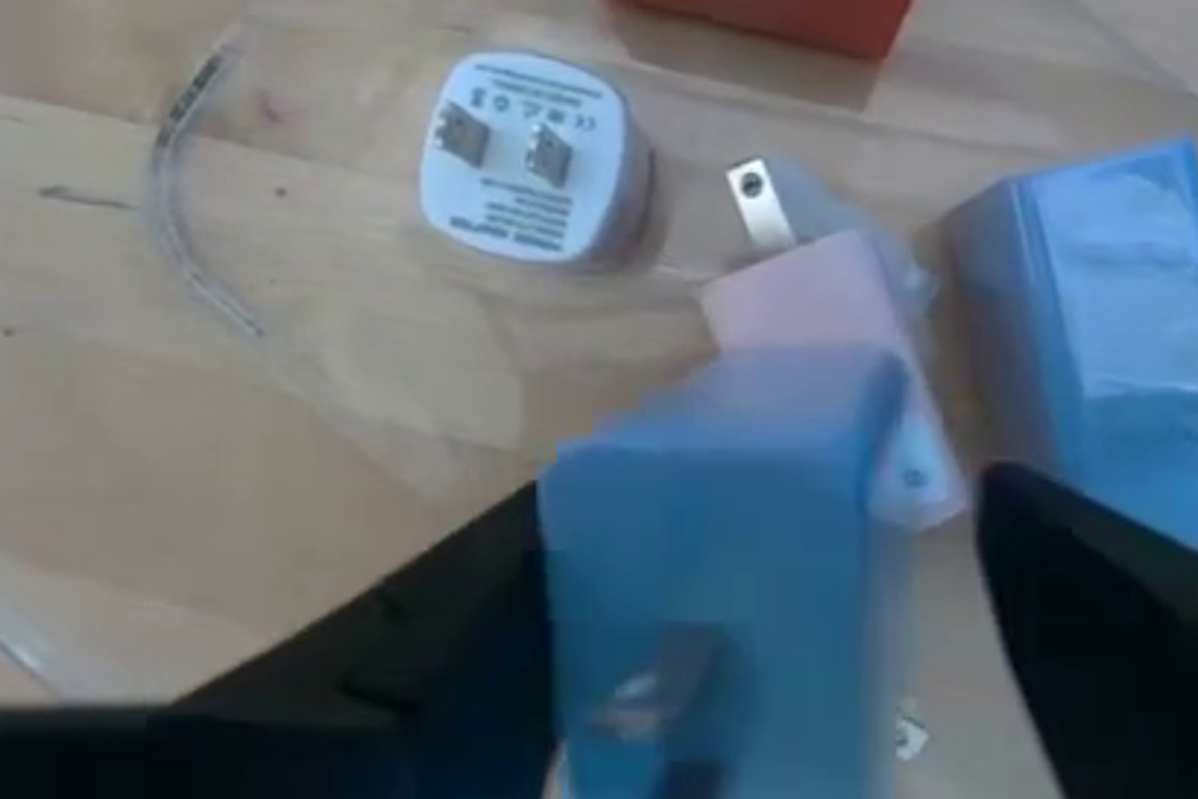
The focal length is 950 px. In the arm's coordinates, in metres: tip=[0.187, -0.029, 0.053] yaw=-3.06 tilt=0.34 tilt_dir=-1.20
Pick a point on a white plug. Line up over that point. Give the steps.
White plug: at (528, 162)
Where the gripper would land: (797, 506)
Offset right in the picture ≈ -0.040 m
Offset up in the picture ≈ 0.043 m
Picture right, in the arm's axes = (cos(yaw), sin(yaw)) = (cos(-3.06), sin(-3.06)) = (-0.997, -0.082)
Picture up, in the arm's axes = (-sin(yaw), cos(yaw)) = (0.082, -0.997)
Move = offset right × picture right + offset up × picture up = -0.040 × (-0.997, -0.082) + 0.043 × (0.082, -0.997) = (0.043, -0.040) m
New position = tip + move = (0.187, -0.029) + (0.043, -0.040) = (0.230, -0.069) m
Length of the move = √(0.043² + (-0.040)²) = 0.059 m
Lined up before moving (within 0.02 m)? 0.059 ≥ 0.02, so no
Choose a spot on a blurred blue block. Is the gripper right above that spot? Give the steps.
Blurred blue block: at (724, 569)
Where the gripper would land: (797, 506)
Offset right in the picture ≈ -0.006 m
Offset up in the picture ≈ 0.000 m
Picture right, in the arm's axes = (cos(yaw), sin(yaw)) = (cos(-3.06), sin(-3.06)) = (-0.997, -0.082)
Picture up, in the arm's axes = (-sin(yaw), cos(yaw)) = (0.082, -0.997)
Move = offset right × picture right + offset up × picture up = -0.006 × (-0.997, -0.082) + 0.000 × (0.082, -0.997) = (0.006, 0.000) m
New position = tip + move = (0.187, -0.029) + (0.006, 0.000) = (0.193, -0.029) m
Length of the move = √(0.006² + 0.000²) = 0.006 m
Lined up (within 0.02 m)? 0.006 < 0.02, so yes
